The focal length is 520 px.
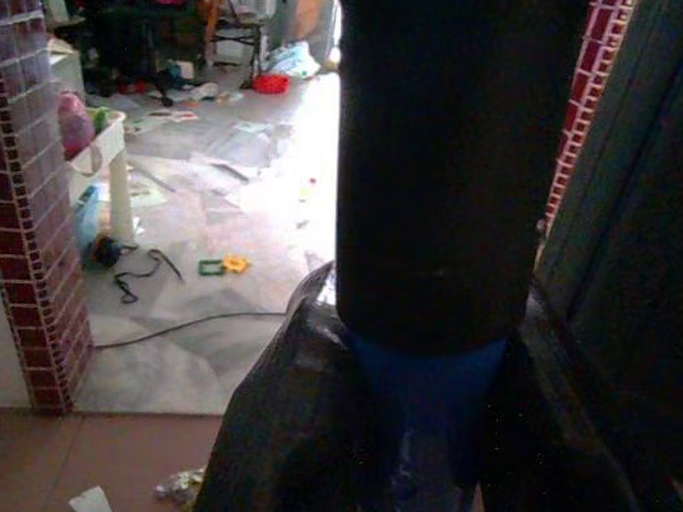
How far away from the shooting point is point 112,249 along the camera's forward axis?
56.30 inches

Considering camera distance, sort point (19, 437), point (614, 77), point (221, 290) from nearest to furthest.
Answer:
point (614, 77), point (19, 437), point (221, 290)

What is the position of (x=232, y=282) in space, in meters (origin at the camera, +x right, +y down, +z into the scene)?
(-0.302, 0.074, 1.458)

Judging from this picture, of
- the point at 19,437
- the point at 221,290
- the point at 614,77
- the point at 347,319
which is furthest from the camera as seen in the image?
the point at 221,290

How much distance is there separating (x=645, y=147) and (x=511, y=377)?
2.955 ft

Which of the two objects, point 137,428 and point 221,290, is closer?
point 137,428

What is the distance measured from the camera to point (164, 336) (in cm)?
124.3

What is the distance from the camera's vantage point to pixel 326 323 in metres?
0.07

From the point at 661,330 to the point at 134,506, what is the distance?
97.3 centimetres

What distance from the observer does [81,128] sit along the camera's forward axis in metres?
1.10

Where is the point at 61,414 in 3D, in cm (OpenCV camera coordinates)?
(-53.7, 30.4, 102.1)

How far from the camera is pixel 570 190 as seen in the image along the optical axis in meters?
0.88

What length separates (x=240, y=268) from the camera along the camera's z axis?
1516 millimetres

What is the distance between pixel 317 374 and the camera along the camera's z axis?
63mm

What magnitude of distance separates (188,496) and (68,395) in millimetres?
313

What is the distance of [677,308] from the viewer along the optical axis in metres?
0.89

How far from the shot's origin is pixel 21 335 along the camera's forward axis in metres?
0.92

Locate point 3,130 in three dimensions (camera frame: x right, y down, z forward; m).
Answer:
(-0.462, -0.171, 0.728)

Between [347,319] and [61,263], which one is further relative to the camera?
[61,263]

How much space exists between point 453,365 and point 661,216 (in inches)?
36.97

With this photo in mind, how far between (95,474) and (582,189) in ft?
3.21

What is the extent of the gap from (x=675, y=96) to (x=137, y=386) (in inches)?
44.03

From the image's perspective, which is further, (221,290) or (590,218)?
(221,290)
